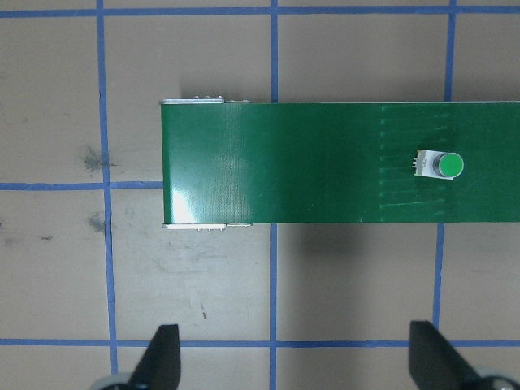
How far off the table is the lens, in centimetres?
About 54.4 centimeters
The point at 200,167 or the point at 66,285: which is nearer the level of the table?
The point at 66,285
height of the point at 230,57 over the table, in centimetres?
About 0.0 centimeters
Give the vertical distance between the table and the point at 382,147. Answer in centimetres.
About 7.1 centimeters
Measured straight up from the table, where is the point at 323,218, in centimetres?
About 7.2 centimeters
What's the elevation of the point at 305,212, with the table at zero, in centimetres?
About 7.2 centimeters
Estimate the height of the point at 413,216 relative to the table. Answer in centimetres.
About 7.2 centimeters
